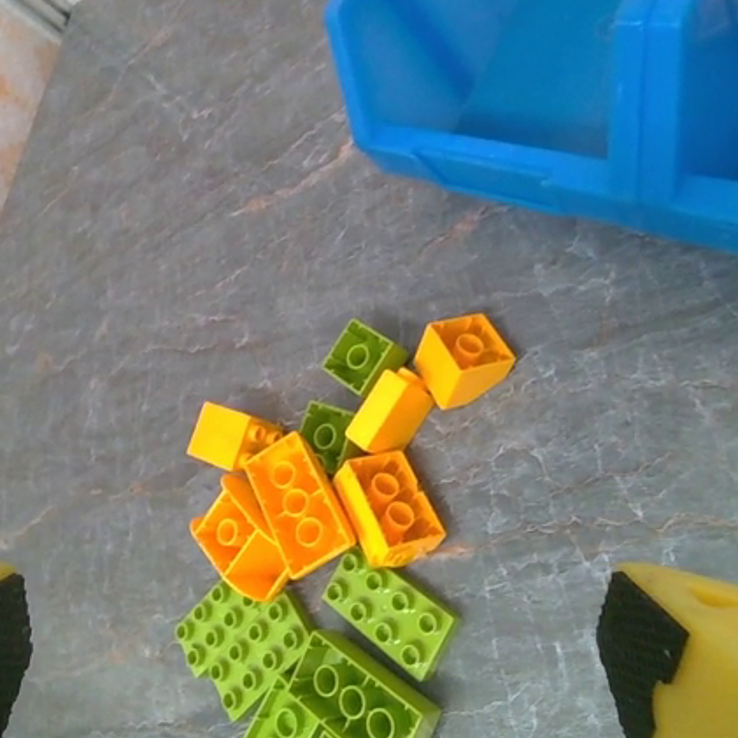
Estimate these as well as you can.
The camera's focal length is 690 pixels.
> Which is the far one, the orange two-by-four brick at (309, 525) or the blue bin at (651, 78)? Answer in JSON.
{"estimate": "orange two-by-four brick"}
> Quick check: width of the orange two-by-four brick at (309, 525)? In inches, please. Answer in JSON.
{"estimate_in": 1.4}
